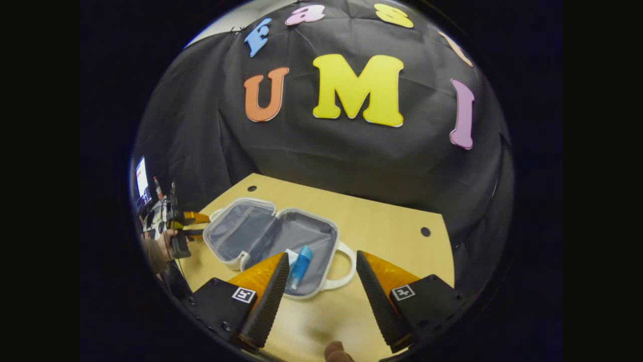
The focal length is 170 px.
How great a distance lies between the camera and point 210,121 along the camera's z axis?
57.7 cm

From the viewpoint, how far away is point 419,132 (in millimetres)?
485

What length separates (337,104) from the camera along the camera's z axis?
0.513 metres

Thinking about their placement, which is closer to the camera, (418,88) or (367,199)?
(418,88)

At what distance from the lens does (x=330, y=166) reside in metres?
0.667

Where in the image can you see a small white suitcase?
(271, 236)

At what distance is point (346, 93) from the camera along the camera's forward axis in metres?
0.479

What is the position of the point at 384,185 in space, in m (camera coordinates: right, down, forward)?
(0.279, -0.051, 0.659)

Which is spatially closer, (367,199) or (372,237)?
(372,237)

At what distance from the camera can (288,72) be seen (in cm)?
45.7

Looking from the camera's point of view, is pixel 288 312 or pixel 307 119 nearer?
pixel 288 312

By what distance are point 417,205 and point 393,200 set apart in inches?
4.89

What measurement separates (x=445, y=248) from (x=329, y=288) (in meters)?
0.424

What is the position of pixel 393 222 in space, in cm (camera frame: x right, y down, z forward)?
(27.6, 10.9, 56.2)

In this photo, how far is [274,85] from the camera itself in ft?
1.612

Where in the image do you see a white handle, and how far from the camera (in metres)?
[344, 269], 0.410 metres

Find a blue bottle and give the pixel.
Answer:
(300, 266)

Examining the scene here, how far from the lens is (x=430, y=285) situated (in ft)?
0.216

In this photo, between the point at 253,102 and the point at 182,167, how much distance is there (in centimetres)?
54.2

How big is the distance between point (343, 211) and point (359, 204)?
8.7 cm

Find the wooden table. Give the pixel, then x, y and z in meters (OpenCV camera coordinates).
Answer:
(382, 226), at (0.226, 0.121, 0.549)
